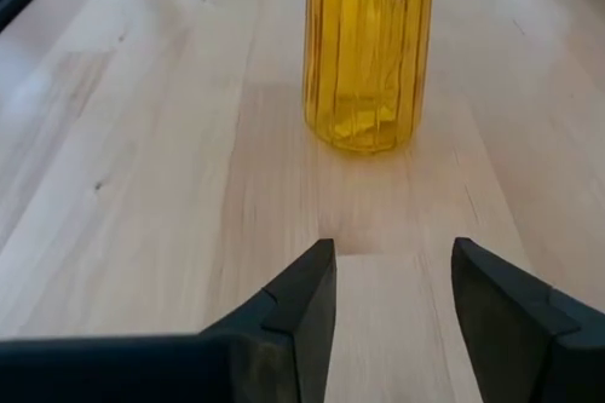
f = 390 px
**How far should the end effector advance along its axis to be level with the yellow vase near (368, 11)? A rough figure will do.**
9 cm

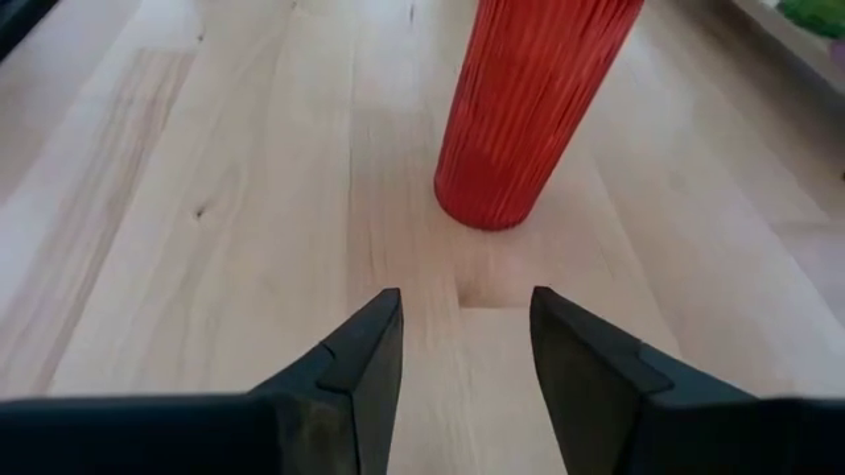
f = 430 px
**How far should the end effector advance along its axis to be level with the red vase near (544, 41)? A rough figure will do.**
6 cm

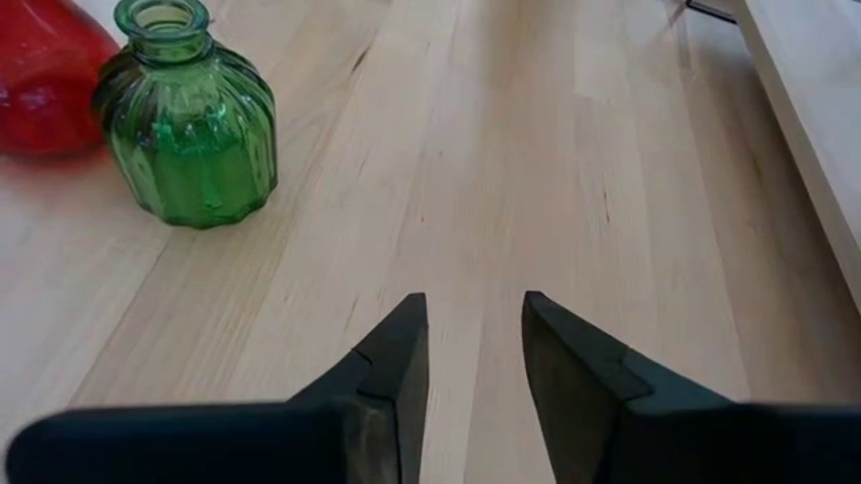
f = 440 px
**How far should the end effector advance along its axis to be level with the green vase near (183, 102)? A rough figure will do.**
7 cm

